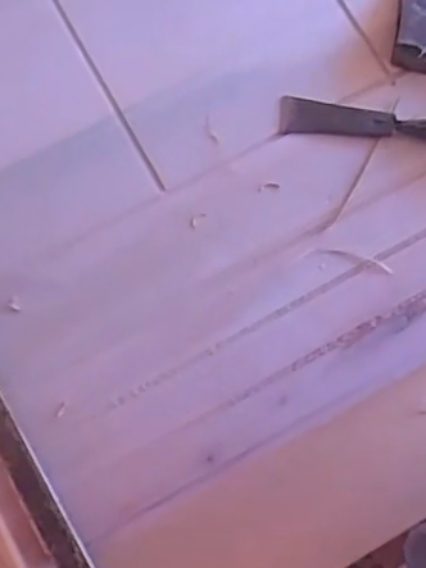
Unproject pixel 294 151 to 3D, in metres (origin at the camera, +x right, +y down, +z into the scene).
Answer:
(0.082, -0.132, 0.722)

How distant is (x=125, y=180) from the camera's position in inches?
28.37

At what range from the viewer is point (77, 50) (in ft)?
2.491

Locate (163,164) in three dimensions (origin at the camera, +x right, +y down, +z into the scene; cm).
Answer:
(-4.7, -11.7, 72.1)

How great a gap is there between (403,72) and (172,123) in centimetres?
24.3

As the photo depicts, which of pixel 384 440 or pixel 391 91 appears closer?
pixel 384 440

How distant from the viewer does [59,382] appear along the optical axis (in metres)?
0.679

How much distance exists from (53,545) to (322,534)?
0.237 m

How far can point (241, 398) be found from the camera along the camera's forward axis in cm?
67.1

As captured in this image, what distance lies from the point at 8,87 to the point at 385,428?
0.516 m

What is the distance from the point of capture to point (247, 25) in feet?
2.466

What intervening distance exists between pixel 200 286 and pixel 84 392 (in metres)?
0.147

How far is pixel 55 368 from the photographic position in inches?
26.88

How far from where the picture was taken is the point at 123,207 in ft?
2.342

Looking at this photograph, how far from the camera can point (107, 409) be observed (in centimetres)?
67.5

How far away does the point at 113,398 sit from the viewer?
2.223 ft

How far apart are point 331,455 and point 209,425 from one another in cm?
11.7

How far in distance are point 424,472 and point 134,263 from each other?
1.100ft

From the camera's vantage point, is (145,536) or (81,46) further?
(81,46)

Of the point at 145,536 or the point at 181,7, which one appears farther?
the point at 181,7

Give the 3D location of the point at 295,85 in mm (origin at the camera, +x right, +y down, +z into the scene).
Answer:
(85, -202, 736)
